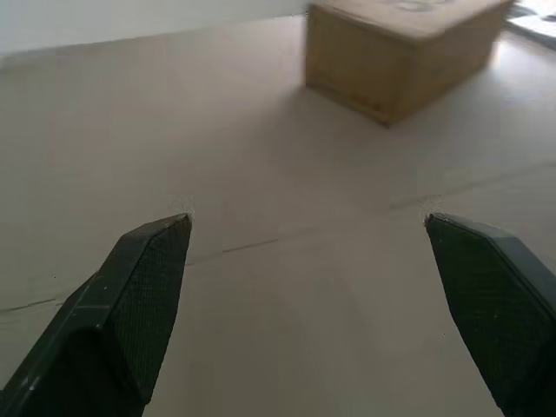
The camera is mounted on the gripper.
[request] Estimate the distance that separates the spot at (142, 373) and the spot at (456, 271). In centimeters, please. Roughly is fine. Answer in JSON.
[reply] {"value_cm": 8}
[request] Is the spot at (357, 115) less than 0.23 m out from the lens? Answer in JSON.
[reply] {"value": false}
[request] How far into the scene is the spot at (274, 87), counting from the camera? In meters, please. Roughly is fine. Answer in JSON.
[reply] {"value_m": 0.38}
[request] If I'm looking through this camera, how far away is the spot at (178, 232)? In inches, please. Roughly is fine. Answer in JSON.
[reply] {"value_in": 3}
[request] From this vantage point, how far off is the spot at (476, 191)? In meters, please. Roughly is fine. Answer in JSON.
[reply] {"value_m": 0.25}
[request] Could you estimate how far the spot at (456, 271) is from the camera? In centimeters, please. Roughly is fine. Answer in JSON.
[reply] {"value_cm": 9}
